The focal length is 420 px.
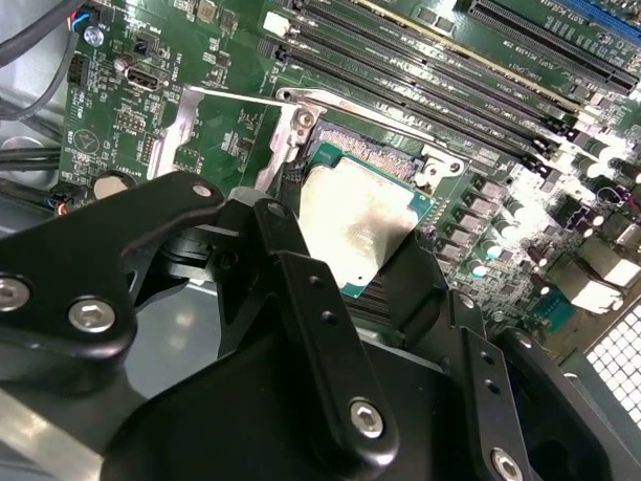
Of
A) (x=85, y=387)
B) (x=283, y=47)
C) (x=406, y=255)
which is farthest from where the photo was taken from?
(x=283, y=47)

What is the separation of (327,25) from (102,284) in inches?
6.00

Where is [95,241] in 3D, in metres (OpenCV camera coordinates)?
(-0.042, 0.000, 0.078)

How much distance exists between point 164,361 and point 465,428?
6.24 inches

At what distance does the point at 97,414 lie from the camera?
0.202ft

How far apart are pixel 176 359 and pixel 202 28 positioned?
0.502 ft

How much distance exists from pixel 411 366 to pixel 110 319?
0.198ft

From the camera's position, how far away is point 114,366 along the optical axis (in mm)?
63

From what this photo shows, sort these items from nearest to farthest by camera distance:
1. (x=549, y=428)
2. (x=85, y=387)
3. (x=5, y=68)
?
1. (x=85, y=387)
2. (x=549, y=428)
3. (x=5, y=68)

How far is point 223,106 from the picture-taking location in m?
0.198

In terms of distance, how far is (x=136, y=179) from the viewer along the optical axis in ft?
0.710

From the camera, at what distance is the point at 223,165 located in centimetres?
21.3

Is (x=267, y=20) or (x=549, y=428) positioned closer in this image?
(x=549, y=428)

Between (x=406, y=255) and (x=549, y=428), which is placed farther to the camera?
(x=406, y=255)

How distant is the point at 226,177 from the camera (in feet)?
0.712

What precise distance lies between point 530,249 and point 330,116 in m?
0.142

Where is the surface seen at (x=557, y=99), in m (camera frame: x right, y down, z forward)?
(0.098, -0.058, 0.168)

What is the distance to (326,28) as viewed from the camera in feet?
0.583

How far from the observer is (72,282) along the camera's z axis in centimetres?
6.7

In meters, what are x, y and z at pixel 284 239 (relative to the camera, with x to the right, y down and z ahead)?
(-0.009, 0.000, 0.106)

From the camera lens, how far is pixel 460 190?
0.224 meters

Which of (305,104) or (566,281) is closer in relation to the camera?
(305,104)

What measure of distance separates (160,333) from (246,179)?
0.293 ft
